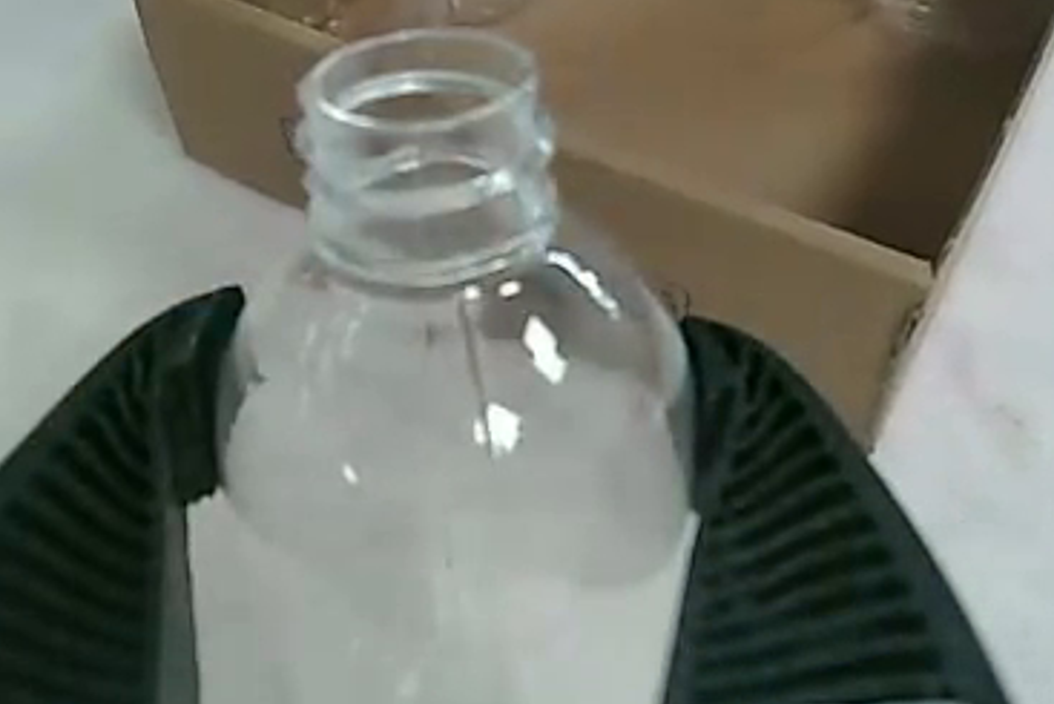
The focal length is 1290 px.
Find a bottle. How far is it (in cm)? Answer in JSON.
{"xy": [389, 374], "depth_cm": 12.3}
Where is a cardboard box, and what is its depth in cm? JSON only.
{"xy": [776, 150], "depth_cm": 30.4}
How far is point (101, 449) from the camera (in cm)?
10.8
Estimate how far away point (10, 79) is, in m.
0.33
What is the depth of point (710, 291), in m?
0.23
